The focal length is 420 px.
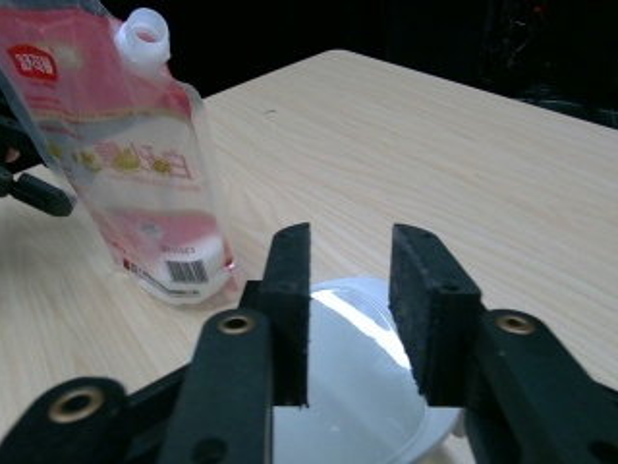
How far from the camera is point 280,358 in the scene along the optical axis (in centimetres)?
7.7

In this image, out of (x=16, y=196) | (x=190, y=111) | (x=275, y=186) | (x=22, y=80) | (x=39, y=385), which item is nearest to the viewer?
(x=190, y=111)

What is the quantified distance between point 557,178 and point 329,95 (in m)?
0.30

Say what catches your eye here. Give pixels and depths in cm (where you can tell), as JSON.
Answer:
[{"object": "pouch", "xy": [128, 163], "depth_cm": 24.1}, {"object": "white container", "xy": [362, 387]}]

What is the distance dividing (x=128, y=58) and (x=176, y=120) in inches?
1.59

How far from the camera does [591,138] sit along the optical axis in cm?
42.7

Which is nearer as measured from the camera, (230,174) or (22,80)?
(22,80)

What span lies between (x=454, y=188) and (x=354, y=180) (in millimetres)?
95

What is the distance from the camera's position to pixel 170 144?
227mm

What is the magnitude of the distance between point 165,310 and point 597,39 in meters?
1.79

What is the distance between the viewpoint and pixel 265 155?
0.46 meters

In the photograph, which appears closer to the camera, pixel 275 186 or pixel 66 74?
pixel 66 74

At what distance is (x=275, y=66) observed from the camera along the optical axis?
1531 millimetres

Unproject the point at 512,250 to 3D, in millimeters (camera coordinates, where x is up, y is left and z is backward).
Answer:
(-14, -159, -323)

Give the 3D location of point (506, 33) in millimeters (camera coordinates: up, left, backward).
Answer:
(799, -799, -1668)

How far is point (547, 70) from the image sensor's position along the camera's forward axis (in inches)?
68.95

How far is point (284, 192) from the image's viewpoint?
1.339ft

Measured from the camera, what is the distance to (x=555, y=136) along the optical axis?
438 millimetres
